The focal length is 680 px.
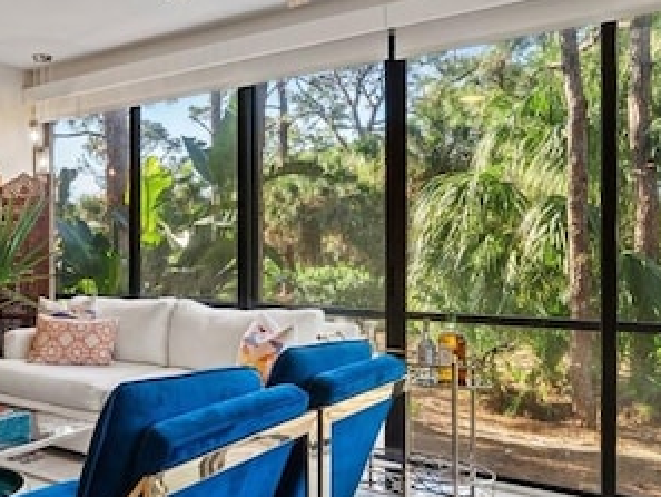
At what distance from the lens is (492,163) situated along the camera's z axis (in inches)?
155

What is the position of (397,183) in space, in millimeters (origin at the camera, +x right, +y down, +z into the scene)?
(346, -365, 4035)

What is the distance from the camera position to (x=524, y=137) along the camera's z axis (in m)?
3.87

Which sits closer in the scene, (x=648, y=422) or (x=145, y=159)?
(x=648, y=422)

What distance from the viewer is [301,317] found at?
3.93 m

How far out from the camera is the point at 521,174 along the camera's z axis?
3873 mm

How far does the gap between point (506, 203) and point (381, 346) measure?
1.04 meters

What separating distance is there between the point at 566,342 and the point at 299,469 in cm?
219

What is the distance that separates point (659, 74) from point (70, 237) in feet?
13.1

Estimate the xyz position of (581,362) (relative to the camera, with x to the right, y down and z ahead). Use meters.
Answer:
(1.21, 0.57, 3.74)

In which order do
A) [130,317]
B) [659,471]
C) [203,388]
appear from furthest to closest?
[130,317], [659,471], [203,388]

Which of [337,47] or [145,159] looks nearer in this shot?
[337,47]

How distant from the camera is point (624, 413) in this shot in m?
3.66

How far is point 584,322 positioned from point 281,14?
245cm

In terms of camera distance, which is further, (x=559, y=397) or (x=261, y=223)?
(x=261, y=223)

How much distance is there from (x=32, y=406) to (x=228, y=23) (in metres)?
2.72

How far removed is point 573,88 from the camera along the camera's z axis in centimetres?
378

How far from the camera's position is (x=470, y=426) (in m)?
3.76

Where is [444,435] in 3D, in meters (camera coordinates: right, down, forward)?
(0.61, 1.06, 4.10)

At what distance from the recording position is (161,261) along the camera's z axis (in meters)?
4.97

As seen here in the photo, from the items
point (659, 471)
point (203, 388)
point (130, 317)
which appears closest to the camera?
point (203, 388)

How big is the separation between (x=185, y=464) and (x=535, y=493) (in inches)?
112

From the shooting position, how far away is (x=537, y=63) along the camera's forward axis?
151 inches
